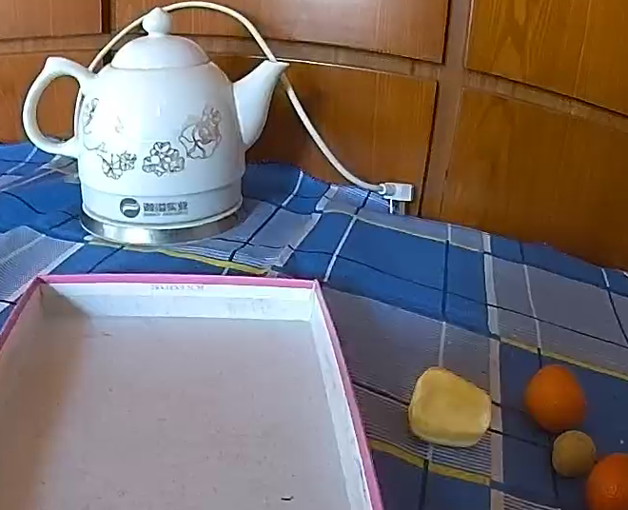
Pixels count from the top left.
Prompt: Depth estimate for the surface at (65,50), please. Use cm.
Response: Close to 64.6 centimetres.

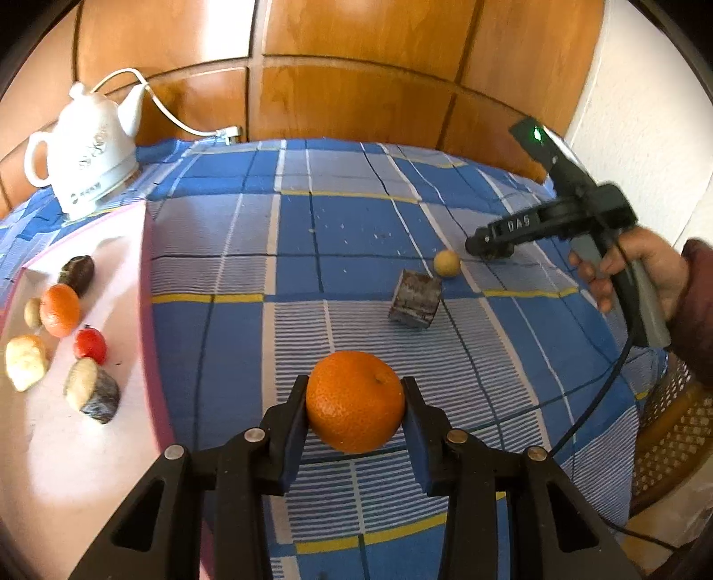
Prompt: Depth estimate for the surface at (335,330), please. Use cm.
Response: Close to 17.3 centimetres.

